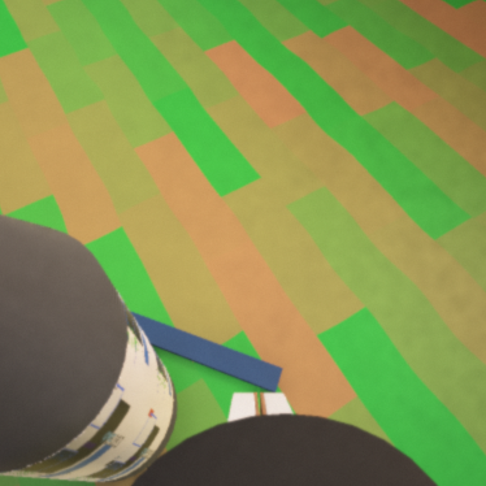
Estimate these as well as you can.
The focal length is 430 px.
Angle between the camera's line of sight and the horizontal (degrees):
61
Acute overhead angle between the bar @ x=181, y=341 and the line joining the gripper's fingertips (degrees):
20
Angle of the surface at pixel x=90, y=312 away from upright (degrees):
23
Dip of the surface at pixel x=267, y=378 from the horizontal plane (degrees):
1
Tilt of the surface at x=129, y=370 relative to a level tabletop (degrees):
90
